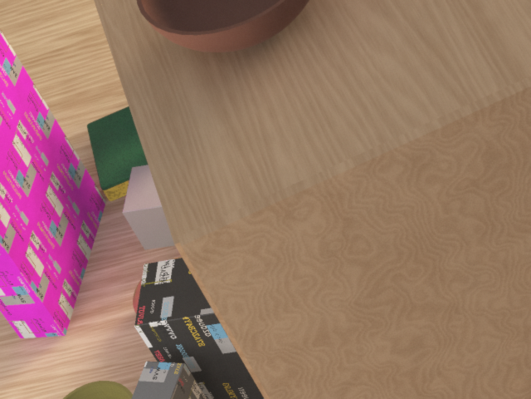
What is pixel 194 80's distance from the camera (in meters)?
1.027

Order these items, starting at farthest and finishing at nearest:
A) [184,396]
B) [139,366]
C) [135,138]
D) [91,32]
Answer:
[91,32] > [135,138] > [139,366] > [184,396]

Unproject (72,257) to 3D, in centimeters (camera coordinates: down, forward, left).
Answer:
(6.0, 169.2, 20.1)

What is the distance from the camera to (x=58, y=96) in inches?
75.84

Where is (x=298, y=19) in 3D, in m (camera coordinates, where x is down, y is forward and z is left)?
(-0.114, 1.032, -0.021)

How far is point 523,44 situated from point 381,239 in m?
0.143

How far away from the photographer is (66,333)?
1.666 m

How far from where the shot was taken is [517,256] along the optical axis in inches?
39.97

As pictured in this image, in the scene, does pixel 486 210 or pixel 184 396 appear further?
pixel 184 396

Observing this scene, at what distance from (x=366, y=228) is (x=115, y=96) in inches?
38.03

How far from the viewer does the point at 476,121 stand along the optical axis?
3.053ft

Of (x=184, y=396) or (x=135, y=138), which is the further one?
(x=135, y=138)

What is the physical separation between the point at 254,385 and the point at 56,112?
60.2 centimetres

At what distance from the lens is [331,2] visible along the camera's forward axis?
1032 mm

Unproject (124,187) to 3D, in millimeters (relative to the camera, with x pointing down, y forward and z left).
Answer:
(-13, 1763, 153)

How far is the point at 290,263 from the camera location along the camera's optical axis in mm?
966

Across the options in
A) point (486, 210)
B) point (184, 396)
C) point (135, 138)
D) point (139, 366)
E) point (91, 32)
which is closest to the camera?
point (486, 210)

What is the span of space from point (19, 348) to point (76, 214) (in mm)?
152

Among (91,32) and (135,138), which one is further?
(91,32)

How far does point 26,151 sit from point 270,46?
0.646 metres

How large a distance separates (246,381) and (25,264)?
0.300 metres

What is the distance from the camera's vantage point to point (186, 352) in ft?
4.566

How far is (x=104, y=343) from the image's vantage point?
64.51 inches
